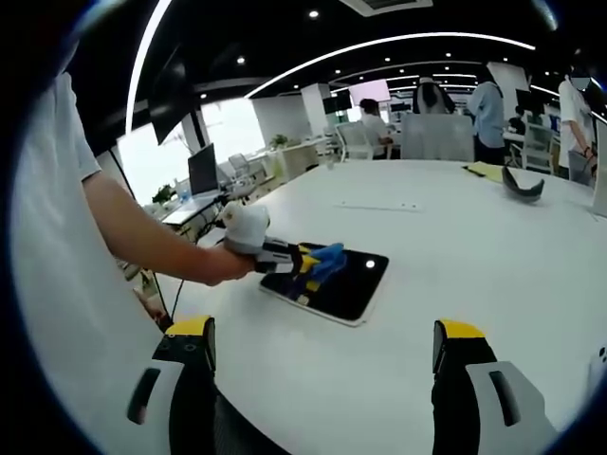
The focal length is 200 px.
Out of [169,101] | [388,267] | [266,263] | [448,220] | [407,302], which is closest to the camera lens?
[407,302]

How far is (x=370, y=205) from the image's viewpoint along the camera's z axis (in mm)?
595

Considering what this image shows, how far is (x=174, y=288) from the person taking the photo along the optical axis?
17.95 inches

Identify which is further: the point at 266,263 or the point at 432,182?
the point at 432,182

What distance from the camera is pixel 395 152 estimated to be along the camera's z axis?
84.94 inches

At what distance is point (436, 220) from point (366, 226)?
0.604 feet

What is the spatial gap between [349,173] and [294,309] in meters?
0.784

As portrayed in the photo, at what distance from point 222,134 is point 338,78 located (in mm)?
3876

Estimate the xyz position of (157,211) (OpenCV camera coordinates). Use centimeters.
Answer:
(-192.9, -24.2, 184.7)

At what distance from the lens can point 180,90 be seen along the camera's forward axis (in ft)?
1.874

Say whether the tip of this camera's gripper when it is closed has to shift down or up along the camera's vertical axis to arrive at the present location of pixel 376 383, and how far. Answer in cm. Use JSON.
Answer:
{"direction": "down", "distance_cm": 12.7}

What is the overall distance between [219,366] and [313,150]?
4.710 m

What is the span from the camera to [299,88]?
5278 millimetres

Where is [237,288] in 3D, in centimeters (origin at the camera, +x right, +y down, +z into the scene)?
(-17.5, 12.6, 40.4)

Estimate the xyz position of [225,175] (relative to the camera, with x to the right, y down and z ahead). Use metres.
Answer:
(-1.890, -1.154, 3.698)

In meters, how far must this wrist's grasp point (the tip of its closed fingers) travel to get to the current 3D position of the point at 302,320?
0.195

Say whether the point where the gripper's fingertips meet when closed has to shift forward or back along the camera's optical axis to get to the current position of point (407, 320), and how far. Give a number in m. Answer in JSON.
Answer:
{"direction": "forward", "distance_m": 0.118}

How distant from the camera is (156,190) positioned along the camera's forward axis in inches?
124.35

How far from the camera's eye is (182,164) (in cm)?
355.2

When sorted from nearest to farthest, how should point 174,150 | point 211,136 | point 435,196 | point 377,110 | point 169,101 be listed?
1. point 435,196
2. point 169,101
3. point 377,110
4. point 174,150
5. point 211,136

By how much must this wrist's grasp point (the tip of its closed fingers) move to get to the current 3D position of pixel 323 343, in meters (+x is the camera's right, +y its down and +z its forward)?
(-0.001, 0.104, 0.125)

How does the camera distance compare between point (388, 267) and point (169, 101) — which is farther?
point (169, 101)

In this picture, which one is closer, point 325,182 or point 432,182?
point 432,182

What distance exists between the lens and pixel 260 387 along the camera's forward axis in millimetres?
204

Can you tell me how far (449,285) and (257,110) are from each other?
6106 millimetres

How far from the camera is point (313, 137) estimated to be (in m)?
4.809

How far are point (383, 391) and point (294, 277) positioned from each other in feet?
0.887
